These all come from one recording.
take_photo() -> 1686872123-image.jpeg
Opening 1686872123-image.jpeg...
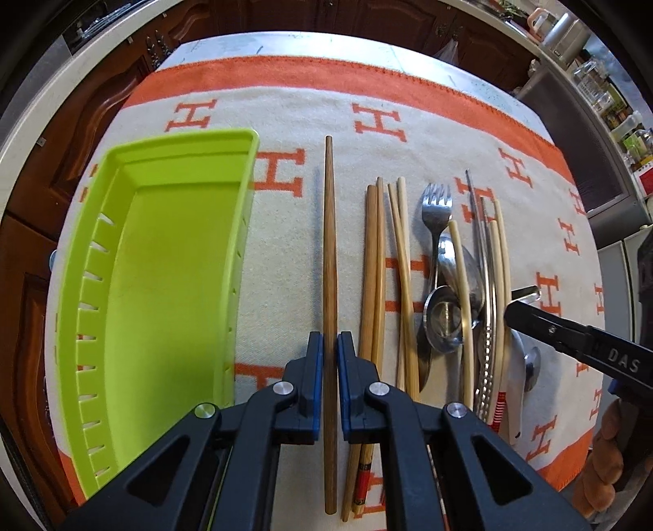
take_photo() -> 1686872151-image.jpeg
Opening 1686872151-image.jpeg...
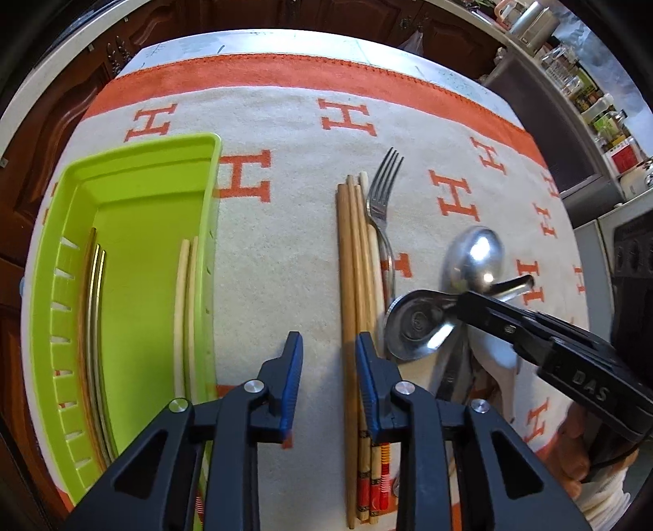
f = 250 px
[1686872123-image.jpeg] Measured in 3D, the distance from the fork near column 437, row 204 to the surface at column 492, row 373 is 12.6 cm.
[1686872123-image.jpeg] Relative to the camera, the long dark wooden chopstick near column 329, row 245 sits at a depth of 14.7 cm.
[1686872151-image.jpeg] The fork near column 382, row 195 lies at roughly 16.9 cm from the camera.
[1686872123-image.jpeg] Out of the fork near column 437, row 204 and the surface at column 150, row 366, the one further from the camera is the fork near column 437, row 204.
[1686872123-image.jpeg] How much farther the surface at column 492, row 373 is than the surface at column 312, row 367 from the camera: 4.3 cm.
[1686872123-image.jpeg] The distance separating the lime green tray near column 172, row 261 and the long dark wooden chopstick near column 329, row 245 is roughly 10.3 cm.
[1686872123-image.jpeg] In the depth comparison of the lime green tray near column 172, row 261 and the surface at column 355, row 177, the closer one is the lime green tray near column 172, row 261.
